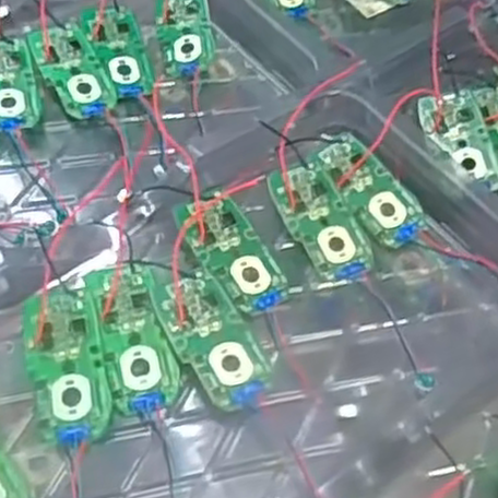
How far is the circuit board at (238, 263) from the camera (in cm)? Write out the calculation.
Endpoints: (188, 203), (263, 312)
Actual size ≈ 3.7 cm
Size in the image = √((263 − 188)² + (312 − 203)²) = 132 px
Focal length ≈ 820 px
Distance = focal length × actual size / size in the image = 820 × 3.7 / 132 = 23.0 cm
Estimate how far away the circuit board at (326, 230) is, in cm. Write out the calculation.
Endpoints: (277, 171), (350, 280)
Actual size ≈ 3.8 cm
Size in the image = √((350 − 277)² + (280 − 171)²) = 131 px
Distance = focal length × actual size / size in the image = 820 × 3.8 / 131 = 23.8 cm
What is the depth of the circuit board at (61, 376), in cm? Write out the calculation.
Endpoints: (50, 290), (81, 444)
Actual size ≈ 3.9 cm
Size in the image = √((81 − 50)² + (444 − 290)²) = 157 px
Distance = focal length × actual size / size in the image = 820 × 3.9 / 157 = 20.4 cm
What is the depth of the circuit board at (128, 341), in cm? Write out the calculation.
Endpoints: (113, 267), (150, 415)
Actual size ≈ 3.9 cm
Size in the image = √((150 − 113)² + (415 − 267)²) = 153 px
Distance = focal length × actual size / size in the image = 820 × 3.9 / 153 = 20.9 cm
